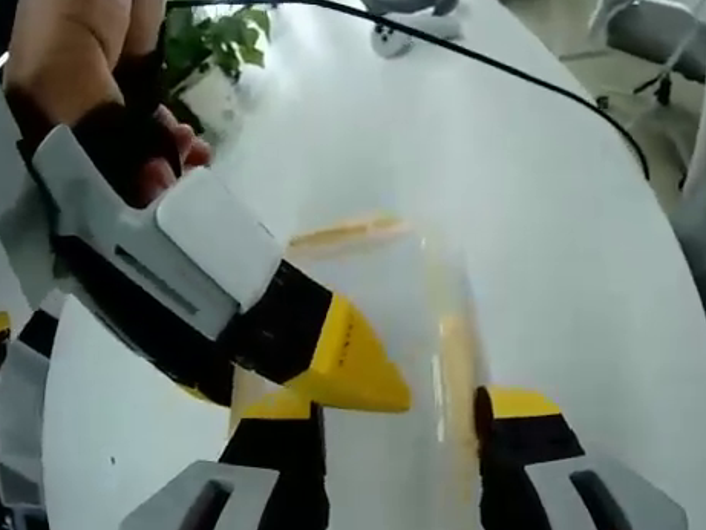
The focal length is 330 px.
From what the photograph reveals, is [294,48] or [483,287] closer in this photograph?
[483,287]

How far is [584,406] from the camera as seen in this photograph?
133 millimetres

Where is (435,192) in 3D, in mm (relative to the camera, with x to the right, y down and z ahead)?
(65, -58, 248)

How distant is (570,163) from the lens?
0.657 feet

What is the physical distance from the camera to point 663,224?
14.4 cm

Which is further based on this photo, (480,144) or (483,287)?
(480,144)

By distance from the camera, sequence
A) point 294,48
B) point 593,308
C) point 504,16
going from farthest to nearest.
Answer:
point 294,48 → point 504,16 → point 593,308

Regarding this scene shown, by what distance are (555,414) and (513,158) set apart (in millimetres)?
214

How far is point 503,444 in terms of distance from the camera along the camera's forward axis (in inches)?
2.52

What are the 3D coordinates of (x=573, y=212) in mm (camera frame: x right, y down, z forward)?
(151, -34, 185)

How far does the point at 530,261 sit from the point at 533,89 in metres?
0.194

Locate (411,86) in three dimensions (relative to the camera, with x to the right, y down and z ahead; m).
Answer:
(0.064, -0.209, 0.336)

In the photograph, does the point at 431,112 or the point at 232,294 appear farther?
the point at 431,112

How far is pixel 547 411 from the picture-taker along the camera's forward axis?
0.247ft

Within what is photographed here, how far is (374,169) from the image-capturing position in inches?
11.48

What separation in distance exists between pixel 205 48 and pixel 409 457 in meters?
0.603

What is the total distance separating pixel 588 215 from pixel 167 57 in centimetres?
56.6

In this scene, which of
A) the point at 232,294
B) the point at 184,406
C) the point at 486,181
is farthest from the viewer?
the point at 184,406

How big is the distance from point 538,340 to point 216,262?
175 millimetres

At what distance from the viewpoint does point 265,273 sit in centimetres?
6.8

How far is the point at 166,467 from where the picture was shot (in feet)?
0.801

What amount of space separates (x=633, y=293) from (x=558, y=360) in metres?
0.065

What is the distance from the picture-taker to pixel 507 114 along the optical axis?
251 millimetres
